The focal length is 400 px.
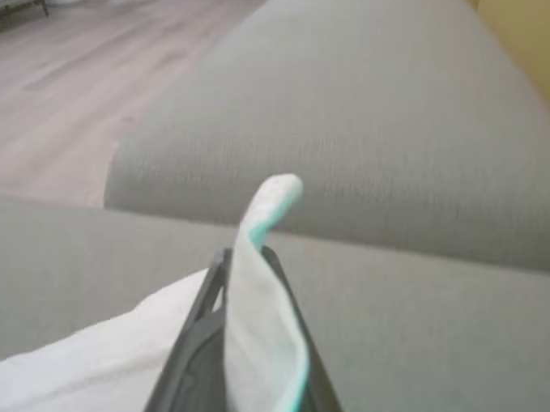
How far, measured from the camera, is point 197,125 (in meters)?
0.482

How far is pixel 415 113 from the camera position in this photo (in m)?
0.485

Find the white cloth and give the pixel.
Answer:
[255, 310]

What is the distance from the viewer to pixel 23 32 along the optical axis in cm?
225.7

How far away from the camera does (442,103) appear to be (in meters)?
0.508

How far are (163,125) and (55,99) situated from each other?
4.020ft

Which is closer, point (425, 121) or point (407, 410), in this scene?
point (407, 410)

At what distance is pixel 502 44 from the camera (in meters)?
0.920

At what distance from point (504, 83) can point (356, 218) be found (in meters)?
0.340

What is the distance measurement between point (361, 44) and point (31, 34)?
2294mm

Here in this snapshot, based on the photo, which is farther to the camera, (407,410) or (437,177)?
(437,177)

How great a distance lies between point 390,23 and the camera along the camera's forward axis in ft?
2.612

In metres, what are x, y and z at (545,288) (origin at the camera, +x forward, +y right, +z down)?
(0.267, 0.174, 0.054)

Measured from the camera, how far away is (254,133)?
464 millimetres

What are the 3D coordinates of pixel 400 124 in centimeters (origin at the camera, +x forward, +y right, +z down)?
(46.8, 14.0, -9.1)

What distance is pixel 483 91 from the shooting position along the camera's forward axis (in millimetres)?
548

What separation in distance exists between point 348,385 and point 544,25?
2.554 feet

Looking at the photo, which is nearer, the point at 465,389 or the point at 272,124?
the point at 465,389
